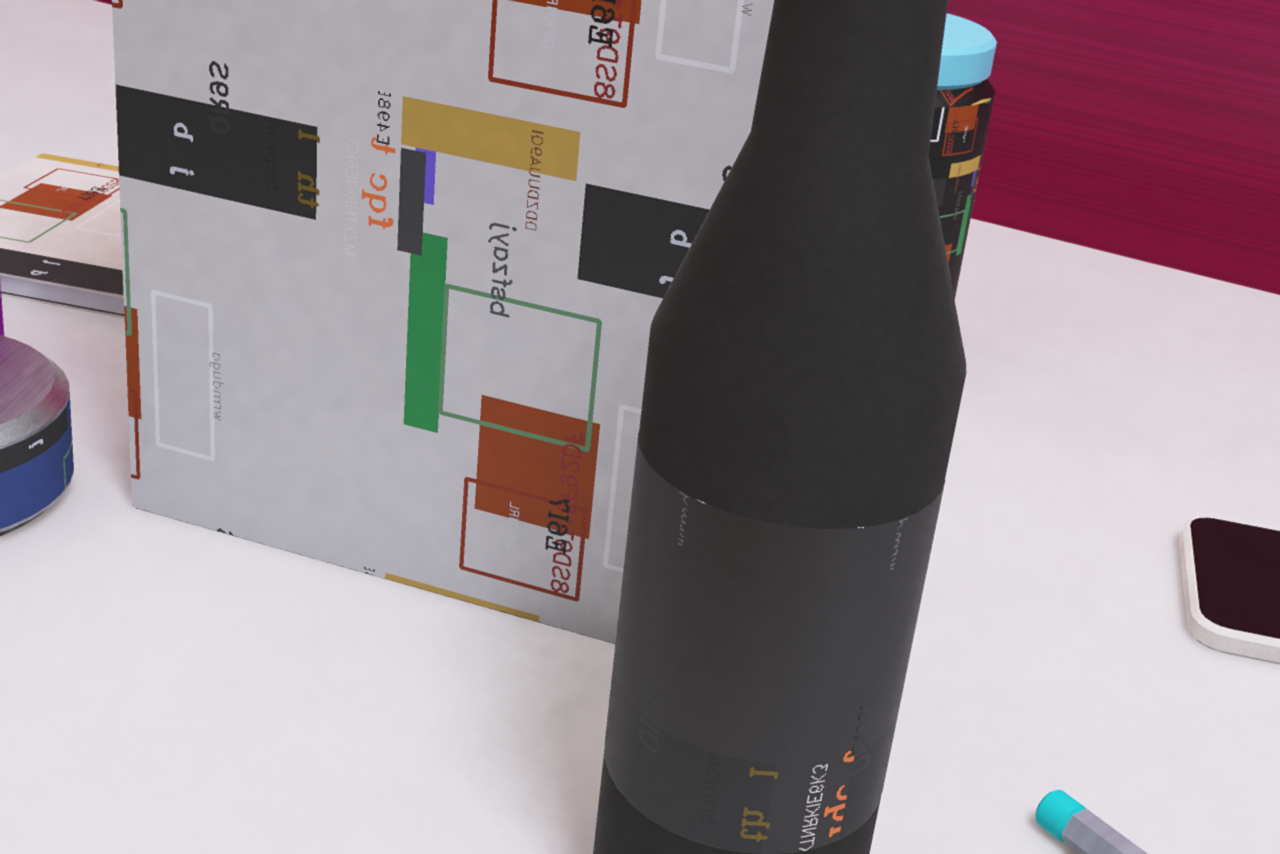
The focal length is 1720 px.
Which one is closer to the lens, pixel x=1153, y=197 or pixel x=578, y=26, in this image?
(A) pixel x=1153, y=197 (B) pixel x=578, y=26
B
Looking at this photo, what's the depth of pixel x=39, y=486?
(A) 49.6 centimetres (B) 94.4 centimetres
A
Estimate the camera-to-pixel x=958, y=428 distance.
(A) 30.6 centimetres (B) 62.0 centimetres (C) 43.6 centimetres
B
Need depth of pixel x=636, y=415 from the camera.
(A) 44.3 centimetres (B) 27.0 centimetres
A
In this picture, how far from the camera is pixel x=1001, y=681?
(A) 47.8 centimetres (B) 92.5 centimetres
A
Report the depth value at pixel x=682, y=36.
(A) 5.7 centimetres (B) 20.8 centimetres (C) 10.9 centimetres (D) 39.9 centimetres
D
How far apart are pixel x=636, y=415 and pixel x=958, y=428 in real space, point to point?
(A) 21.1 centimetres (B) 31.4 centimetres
A
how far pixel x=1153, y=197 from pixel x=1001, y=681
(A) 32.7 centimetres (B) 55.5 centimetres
B
